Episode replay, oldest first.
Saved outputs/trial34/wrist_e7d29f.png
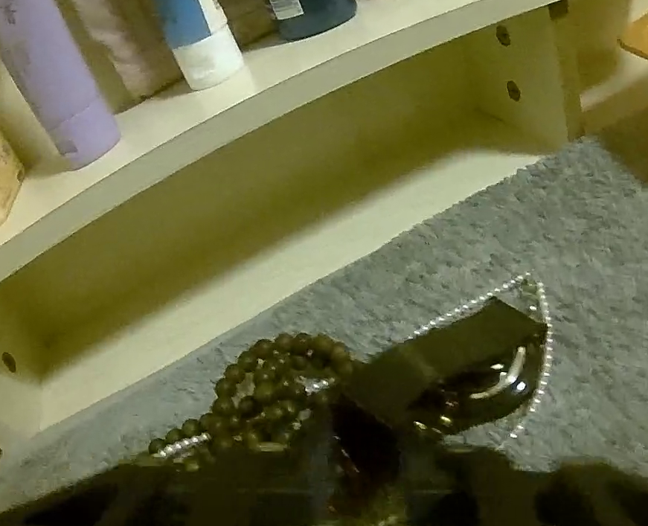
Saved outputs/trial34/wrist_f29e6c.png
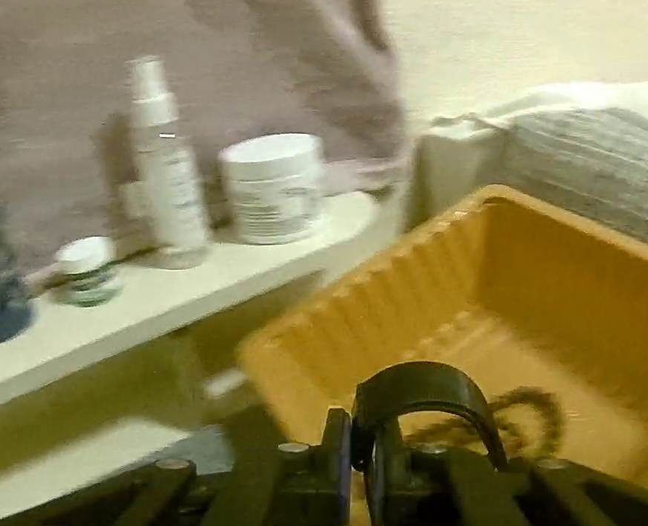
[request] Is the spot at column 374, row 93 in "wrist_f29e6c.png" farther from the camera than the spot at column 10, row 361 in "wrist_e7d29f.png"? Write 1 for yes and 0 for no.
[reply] 1
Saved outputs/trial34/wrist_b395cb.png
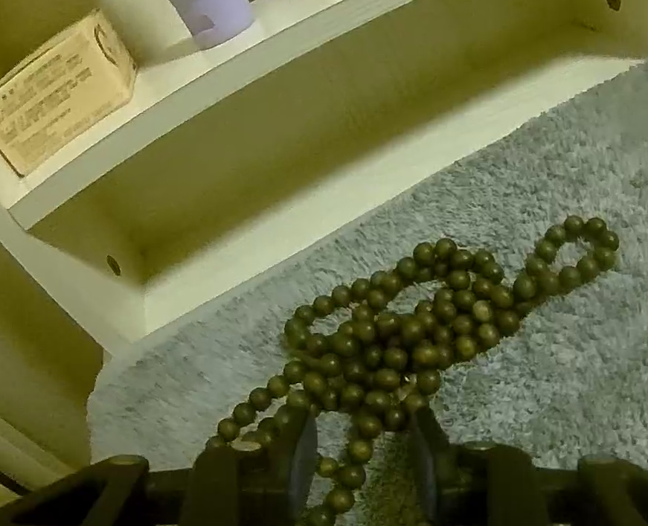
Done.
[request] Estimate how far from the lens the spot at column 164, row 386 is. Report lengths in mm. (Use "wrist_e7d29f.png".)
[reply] approximately 231 mm
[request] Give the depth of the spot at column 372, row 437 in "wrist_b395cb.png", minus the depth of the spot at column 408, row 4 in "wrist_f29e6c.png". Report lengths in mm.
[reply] -283 mm
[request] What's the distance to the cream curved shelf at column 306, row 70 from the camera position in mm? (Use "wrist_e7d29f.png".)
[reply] approximately 197 mm
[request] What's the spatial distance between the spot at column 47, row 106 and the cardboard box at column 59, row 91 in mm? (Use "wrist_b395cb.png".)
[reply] approximately 8 mm
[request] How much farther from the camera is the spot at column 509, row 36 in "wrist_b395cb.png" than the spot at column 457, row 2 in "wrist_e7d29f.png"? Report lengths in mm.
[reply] 94 mm
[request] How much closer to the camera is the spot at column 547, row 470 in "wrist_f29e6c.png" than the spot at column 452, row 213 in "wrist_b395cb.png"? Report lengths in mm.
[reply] 134 mm
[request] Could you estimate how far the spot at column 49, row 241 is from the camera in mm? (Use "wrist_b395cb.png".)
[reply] approximately 209 mm
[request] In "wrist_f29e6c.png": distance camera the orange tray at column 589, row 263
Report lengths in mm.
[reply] approximately 291 mm
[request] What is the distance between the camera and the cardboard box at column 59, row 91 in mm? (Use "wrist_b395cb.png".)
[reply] approximately 193 mm
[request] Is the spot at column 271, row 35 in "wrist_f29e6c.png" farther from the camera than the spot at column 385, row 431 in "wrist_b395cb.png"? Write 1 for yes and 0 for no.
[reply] 1
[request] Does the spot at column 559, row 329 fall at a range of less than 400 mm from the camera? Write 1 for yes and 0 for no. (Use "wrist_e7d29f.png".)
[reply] 1
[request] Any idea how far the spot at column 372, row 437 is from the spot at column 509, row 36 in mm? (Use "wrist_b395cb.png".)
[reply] approximately 254 mm
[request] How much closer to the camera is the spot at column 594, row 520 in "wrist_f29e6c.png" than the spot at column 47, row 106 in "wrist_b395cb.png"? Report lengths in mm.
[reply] 129 mm
